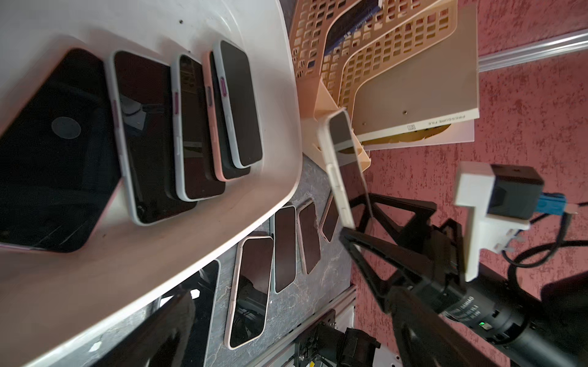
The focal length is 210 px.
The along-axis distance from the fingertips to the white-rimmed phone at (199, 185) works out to 0.150 m.
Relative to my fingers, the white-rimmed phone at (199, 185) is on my left.
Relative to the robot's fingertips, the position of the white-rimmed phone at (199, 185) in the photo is higher.
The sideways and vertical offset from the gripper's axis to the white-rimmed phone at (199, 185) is 0.108 m left and 0.024 m down.
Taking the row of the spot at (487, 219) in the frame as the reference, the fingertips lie below it.
